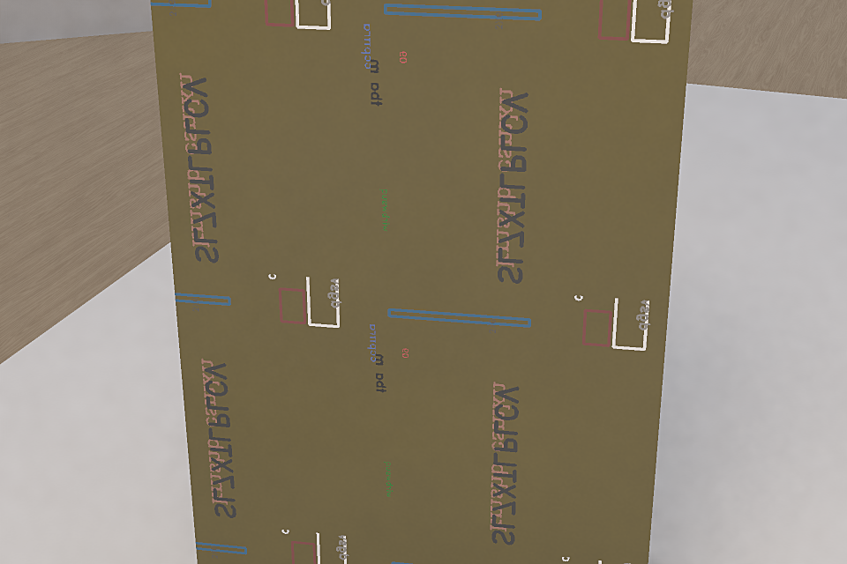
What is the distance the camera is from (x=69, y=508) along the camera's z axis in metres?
0.374

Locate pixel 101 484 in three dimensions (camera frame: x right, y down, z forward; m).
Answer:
(-0.090, 0.056, 0.385)

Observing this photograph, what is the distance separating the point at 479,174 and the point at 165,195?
6.813ft

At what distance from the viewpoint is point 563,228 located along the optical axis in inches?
9.98

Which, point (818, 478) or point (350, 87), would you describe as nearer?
point (350, 87)

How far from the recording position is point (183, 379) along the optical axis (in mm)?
281

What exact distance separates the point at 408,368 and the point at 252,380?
3.2cm

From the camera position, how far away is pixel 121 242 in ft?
6.870

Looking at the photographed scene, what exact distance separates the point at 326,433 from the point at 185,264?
0.044 metres

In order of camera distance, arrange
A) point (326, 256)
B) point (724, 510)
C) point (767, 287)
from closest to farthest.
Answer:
point (326, 256), point (724, 510), point (767, 287)

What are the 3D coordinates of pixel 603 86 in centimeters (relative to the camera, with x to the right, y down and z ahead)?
(3.1, -3.4, 24.1)

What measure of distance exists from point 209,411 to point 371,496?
1.47 inches

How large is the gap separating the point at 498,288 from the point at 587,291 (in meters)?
0.017

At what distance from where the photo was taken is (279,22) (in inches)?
9.70

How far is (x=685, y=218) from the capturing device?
1.857 ft

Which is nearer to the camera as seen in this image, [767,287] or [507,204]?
[507,204]

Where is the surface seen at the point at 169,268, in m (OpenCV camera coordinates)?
(-0.095, -0.005, 0.520)

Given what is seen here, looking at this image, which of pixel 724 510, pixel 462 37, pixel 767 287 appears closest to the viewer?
pixel 462 37

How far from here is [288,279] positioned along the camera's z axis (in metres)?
0.267

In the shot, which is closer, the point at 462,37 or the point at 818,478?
the point at 462,37

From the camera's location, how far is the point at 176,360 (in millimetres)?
452

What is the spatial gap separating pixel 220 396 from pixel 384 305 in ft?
0.136

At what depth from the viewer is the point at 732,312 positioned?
48.5cm
